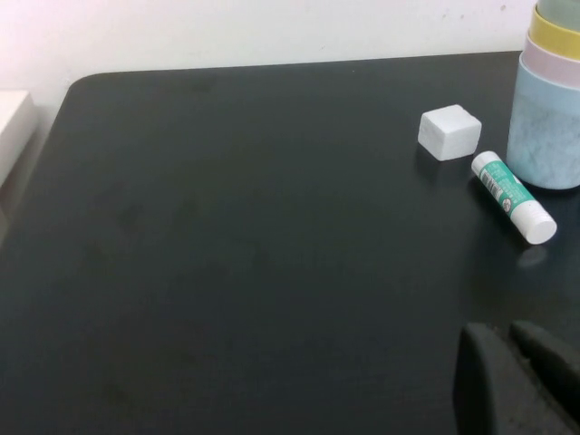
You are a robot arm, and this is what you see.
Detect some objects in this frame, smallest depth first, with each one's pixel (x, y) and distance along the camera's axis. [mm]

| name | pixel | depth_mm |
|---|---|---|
| green white glue stick | [528, 216] | 368 |
| stacked pastel cups | [544, 148] | 398 |
| white foam cube | [449, 132] | 435 |
| white foam cube | [18, 111] | 541 |

